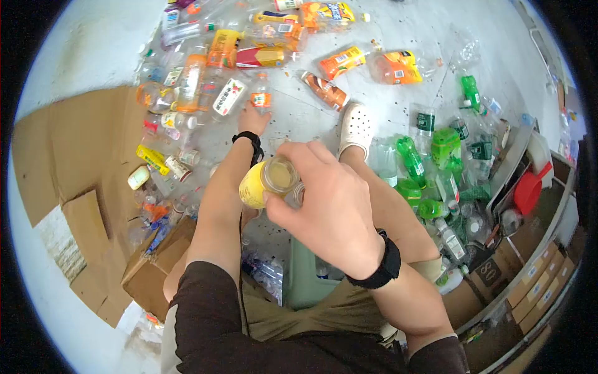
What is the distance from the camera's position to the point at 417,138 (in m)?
0.543

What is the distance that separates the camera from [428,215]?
1.766ft

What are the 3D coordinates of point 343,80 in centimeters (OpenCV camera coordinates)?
(12.9, -30.4, 49.9)

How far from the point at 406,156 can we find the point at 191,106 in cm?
68.3

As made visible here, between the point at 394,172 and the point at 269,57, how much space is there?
509 millimetres

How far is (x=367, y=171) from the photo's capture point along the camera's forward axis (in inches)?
17.95

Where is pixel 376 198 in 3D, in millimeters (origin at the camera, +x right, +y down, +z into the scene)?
(155, 33, 368)

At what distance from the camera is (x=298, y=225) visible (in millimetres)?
164

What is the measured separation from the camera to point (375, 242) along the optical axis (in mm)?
163

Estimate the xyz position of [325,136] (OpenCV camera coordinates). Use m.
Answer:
(0.079, -0.144, 0.585)

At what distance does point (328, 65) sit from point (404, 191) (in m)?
0.445

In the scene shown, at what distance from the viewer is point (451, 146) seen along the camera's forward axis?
488mm

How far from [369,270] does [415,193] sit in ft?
1.692

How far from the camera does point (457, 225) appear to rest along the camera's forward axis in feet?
1.781

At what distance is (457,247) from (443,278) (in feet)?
0.607

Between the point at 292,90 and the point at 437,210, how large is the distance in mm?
618

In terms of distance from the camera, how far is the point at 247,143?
0.401m

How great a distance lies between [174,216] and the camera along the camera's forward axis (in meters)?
0.680
